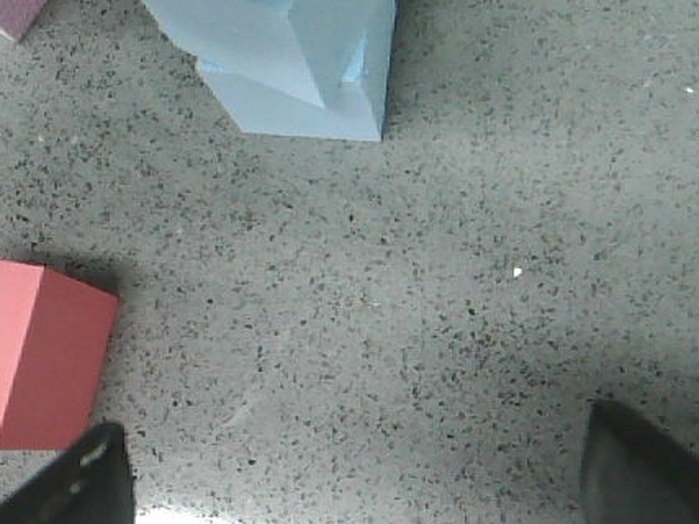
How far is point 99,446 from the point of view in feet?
0.338

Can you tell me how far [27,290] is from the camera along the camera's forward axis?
0.899 feet

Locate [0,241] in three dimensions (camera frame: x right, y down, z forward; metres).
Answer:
(-0.149, -0.009, 0.346)

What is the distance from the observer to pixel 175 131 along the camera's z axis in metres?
0.346

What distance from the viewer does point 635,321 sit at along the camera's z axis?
11.82 inches

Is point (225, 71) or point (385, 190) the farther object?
point (385, 190)

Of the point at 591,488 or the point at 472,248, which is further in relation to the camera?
the point at 472,248

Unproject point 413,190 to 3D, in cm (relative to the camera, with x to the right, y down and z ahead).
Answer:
(2.6, -2.9, 32.4)

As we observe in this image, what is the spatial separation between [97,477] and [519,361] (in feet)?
0.743

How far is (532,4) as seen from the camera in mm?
335

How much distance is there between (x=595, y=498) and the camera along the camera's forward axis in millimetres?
110

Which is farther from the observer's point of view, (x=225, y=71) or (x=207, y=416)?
(x=207, y=416)

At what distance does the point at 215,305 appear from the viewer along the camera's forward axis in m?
0.326

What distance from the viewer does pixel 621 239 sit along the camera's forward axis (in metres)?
0.308

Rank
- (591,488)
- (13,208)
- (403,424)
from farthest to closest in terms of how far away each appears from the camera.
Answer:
(13,208) > (403,424) > (591,488)

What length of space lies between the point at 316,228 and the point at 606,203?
114 millimetres

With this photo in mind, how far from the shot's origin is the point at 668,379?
29.4 cm

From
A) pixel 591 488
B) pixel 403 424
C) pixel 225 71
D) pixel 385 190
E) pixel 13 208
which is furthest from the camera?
pixel 13 208

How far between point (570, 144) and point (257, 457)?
17.2 cm

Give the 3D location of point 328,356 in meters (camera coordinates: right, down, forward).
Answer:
(-0.008, 0.037, 0.314)

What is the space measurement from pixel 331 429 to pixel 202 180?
0.383 feet

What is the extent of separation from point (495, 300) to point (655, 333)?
0.193 ft

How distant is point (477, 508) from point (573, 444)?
0.042m
